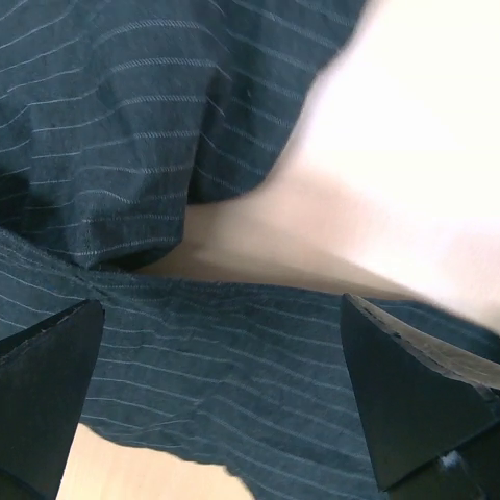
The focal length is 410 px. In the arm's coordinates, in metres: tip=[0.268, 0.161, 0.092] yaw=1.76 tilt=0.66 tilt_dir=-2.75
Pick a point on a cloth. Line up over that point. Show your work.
Cloth: at (64, 124)
Spot straight below the gripper: (245, 259)
Error right in the image ≈ -0.084 m
Error up in the image ≈ 0.069 m
Image right, in the arm's axes = (cos(yaw), sin(yaw)) = (cos(1.76), sin(1.76)) = (-0.188, 0.982)
Image up, in the arm's axes = (-sin(yaw), cos(yaw)) = (-0.982, -0.188)
Move = error right × image right + error up × image up = -0.084 × (-0.188, 0.982) + 0.069 × (-0.982, -0.188) = (-0.052, -0.095) m
Goal = tip + move = (0.268, 0.161) + (-0.052, -0.095) = (0.216, 0.066) m
Length of the move = √((-0.052)² + (-0.095)²) = 0.108 m
Lined up to begin with (within 0.02 m)? 0.108 ≥ 0.02, so no
